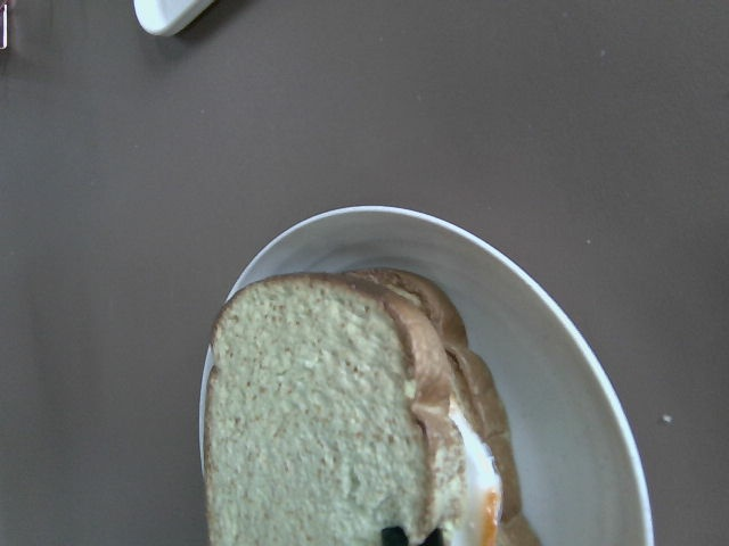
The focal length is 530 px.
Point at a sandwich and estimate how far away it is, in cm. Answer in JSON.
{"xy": [358, 427], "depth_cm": 14.5}
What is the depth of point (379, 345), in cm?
14.1
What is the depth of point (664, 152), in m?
0.16
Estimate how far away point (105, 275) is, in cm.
38.7
